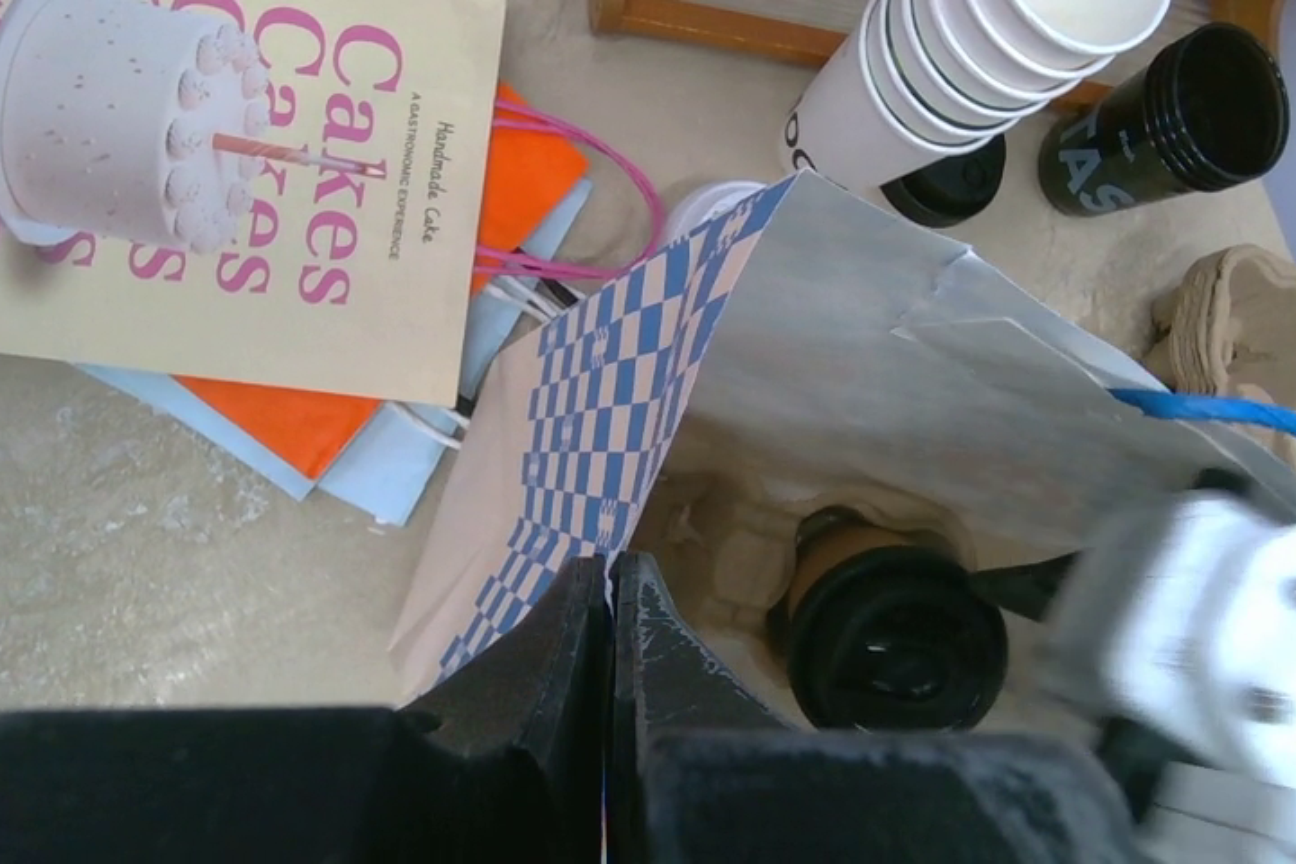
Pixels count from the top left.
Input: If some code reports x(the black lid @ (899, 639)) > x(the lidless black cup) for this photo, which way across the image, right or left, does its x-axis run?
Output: left
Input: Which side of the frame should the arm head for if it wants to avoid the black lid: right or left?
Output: left
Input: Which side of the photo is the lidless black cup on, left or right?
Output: right
